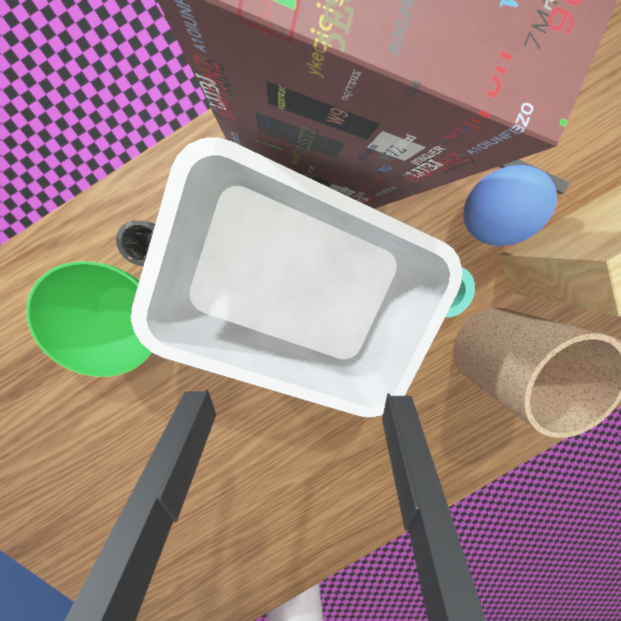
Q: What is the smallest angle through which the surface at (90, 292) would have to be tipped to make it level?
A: Approximately 48 deg
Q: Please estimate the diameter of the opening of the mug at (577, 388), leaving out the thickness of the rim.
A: Approximately 8 centimetres
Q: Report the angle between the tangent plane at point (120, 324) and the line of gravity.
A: Approximately 89 deg
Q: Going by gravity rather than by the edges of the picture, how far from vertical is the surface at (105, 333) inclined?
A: Approximately 43 deg
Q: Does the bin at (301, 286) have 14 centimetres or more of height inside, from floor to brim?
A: No
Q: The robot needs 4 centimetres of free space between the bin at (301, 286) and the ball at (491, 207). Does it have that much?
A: Yes
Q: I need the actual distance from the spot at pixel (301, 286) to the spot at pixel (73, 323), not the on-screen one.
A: Approximately 20 centimetres
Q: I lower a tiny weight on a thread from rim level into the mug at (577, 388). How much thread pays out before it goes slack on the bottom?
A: Approximately 9 centimetres
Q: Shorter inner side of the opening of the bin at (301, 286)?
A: Approximately 12 centimetres
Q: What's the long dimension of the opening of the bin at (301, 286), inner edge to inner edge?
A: Approximately 17 centimetres
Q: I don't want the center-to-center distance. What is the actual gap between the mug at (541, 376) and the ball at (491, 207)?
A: Approximately 7 centimetres
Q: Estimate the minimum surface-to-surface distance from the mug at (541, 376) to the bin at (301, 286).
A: Approximately 9 centimetres
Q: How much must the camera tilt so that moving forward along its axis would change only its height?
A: Approximately 16 deg
